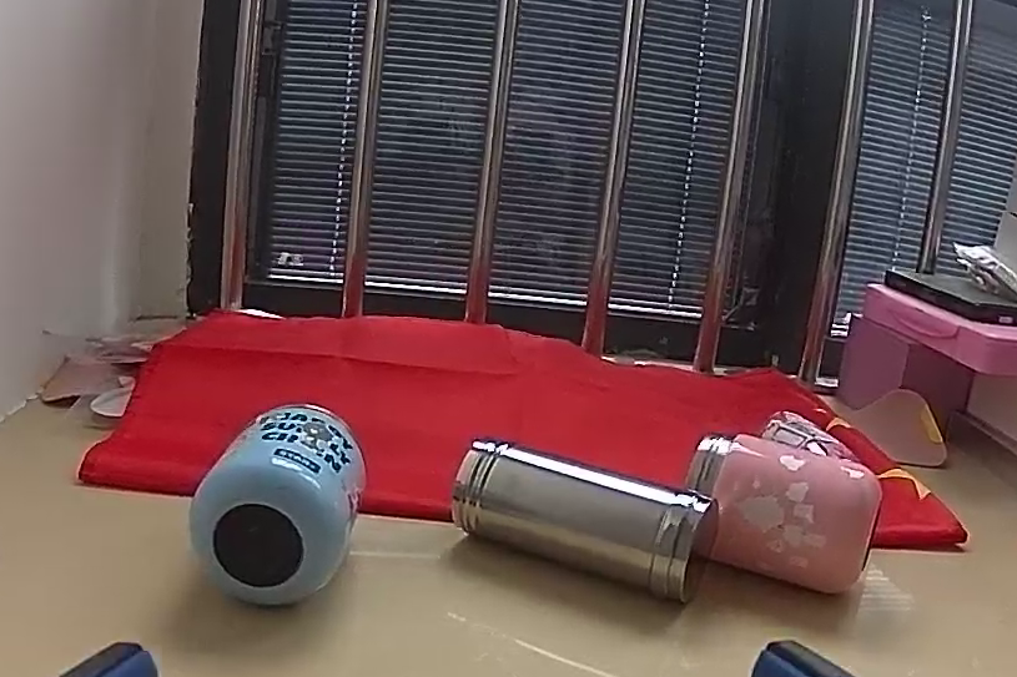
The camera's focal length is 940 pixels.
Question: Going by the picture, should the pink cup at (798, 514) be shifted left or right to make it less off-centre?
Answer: Left.

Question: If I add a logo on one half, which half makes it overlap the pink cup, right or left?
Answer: Right.

